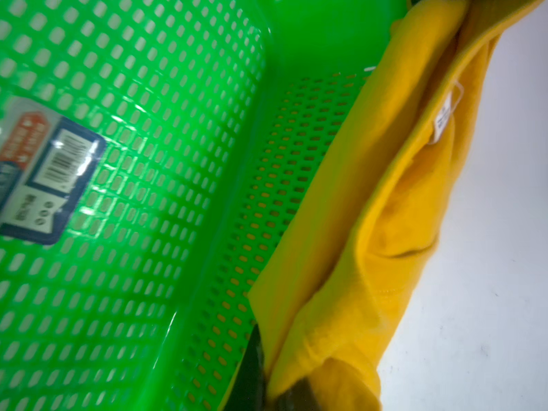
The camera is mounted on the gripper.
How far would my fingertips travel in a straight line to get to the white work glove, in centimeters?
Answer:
Not found
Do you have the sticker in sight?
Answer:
Yes
